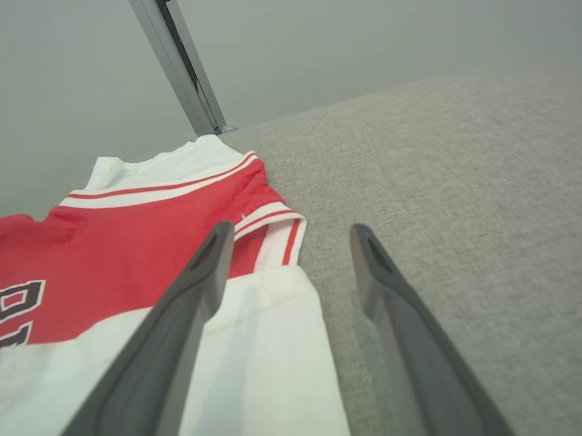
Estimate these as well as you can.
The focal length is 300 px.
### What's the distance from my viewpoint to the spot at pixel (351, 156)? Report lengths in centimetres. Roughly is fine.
21 centimetres.

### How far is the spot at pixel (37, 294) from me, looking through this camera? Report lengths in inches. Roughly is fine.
6 inches.

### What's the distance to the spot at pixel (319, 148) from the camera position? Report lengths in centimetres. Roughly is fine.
22 centimetres.

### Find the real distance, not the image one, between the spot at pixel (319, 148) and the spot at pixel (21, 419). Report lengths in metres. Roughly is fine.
0.21 metres.

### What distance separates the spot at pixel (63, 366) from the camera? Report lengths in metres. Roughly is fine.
0.12 metres.

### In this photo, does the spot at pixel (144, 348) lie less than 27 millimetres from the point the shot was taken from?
No.

